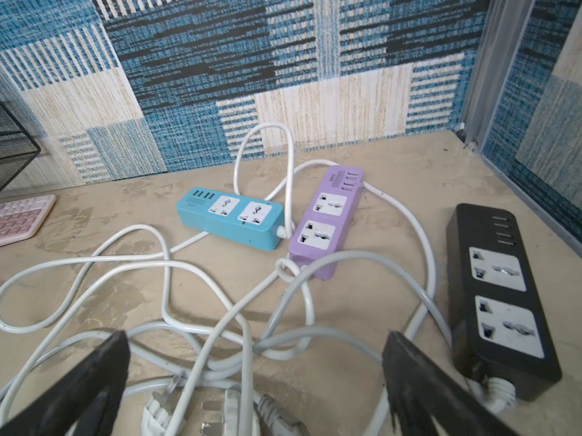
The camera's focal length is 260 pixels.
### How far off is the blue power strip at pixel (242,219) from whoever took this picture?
about 0.326 metres

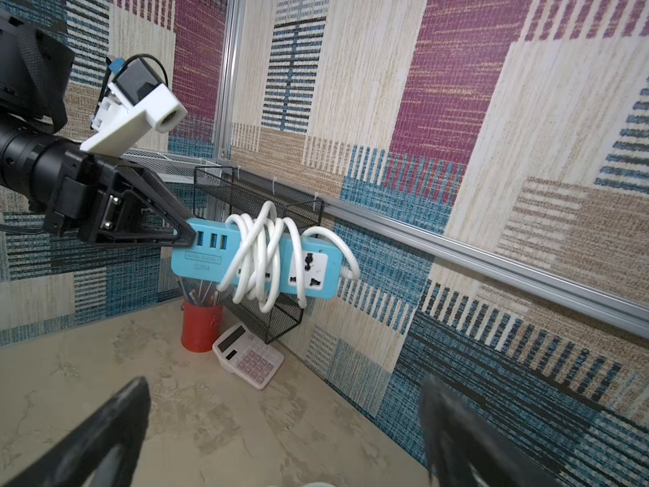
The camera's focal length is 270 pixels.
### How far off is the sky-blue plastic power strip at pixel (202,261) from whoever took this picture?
about 0.260 metres

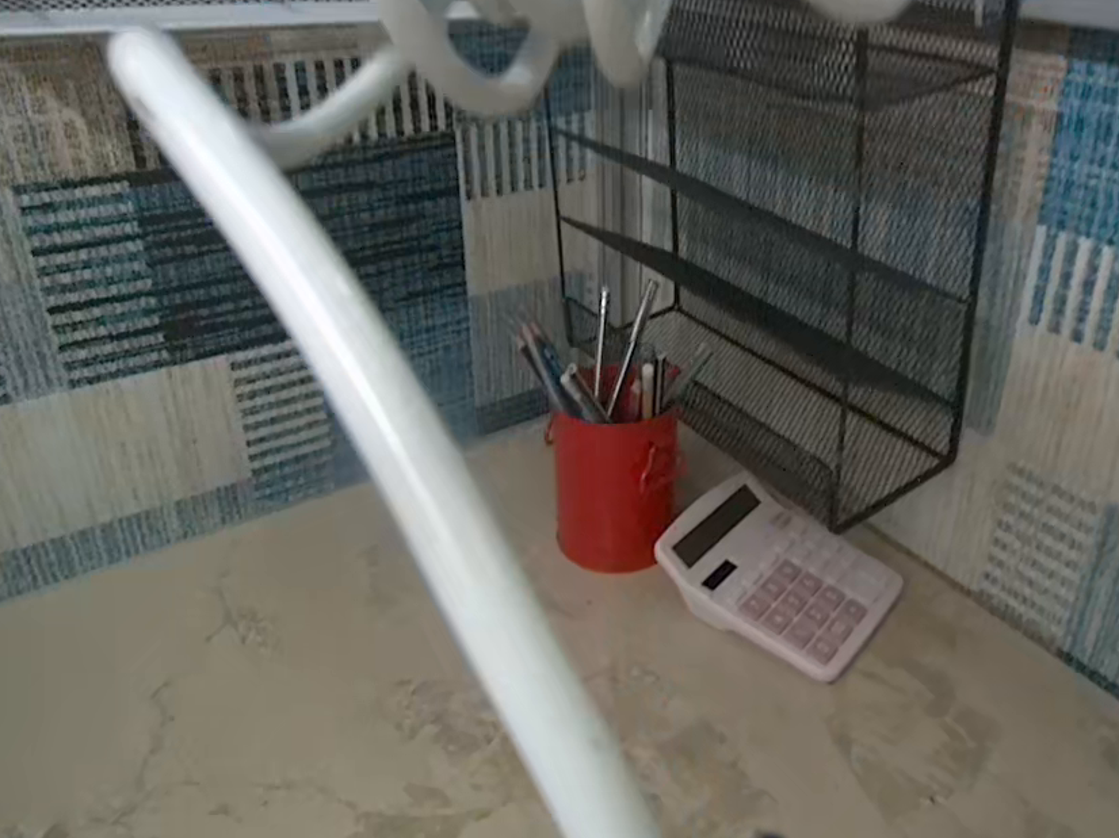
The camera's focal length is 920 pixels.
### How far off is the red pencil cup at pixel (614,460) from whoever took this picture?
about 0.627 metres

